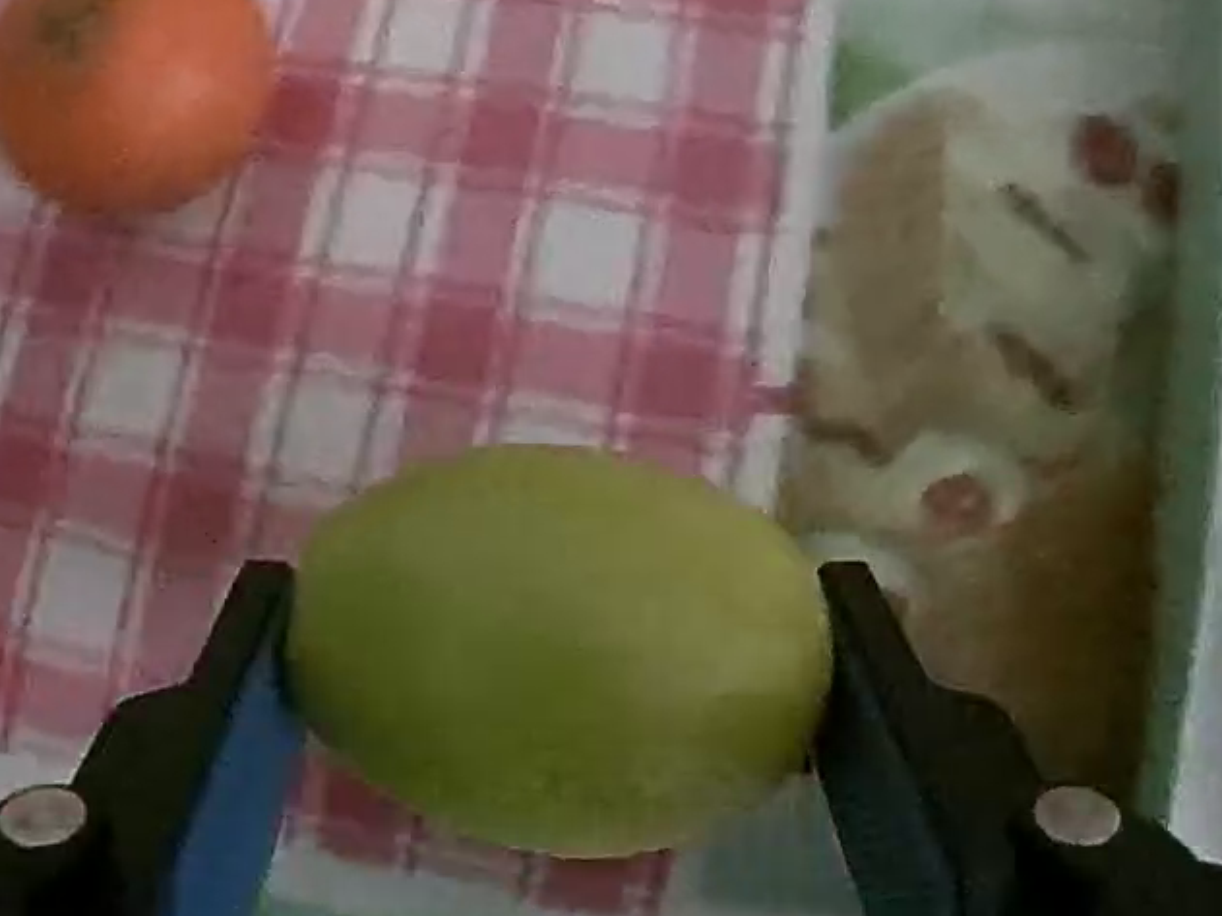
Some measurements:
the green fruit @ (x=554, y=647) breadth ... 0.046 m
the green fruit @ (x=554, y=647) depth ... 0.090 m
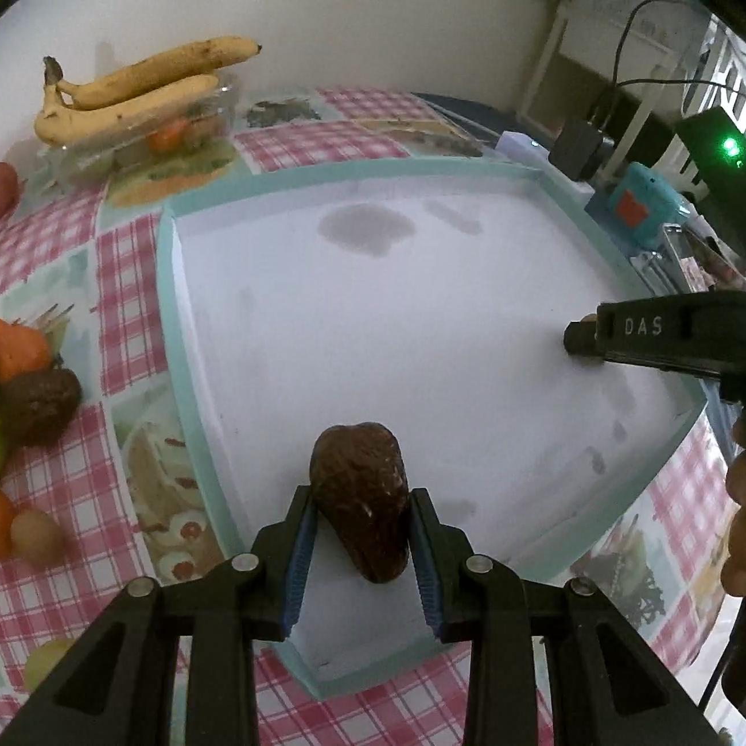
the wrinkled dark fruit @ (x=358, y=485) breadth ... 0.028 m
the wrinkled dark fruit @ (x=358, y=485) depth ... 0.100 m
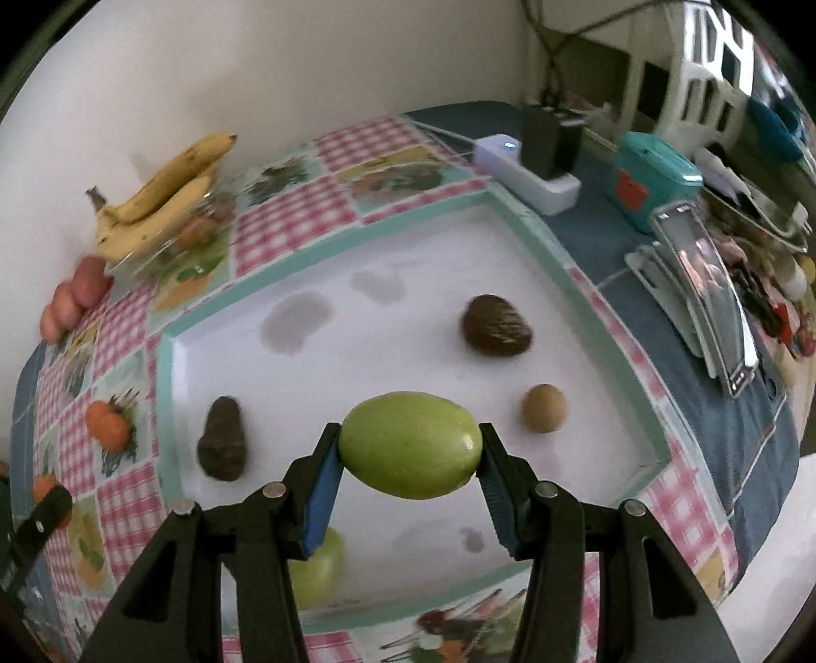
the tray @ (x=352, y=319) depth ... 0.211 m
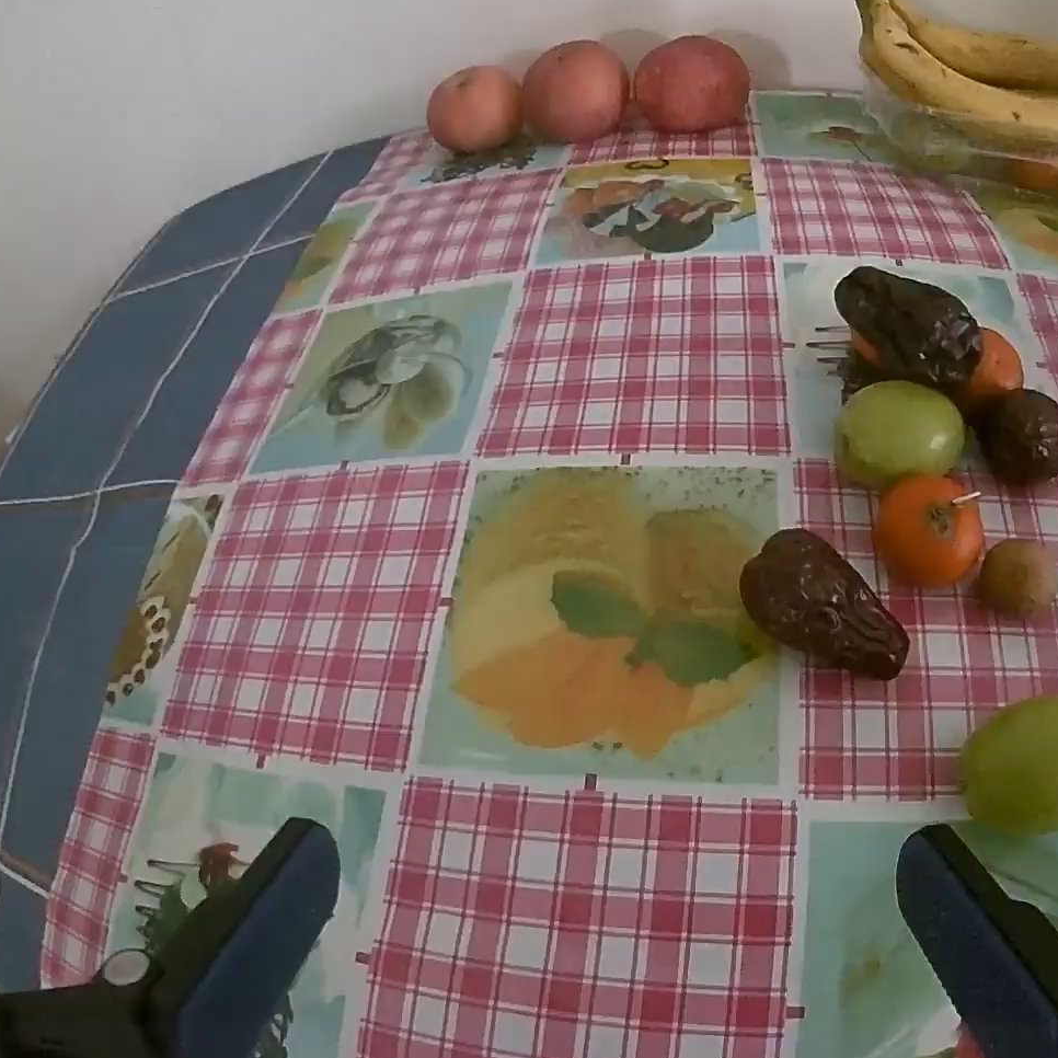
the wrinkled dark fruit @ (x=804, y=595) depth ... 0.183 m
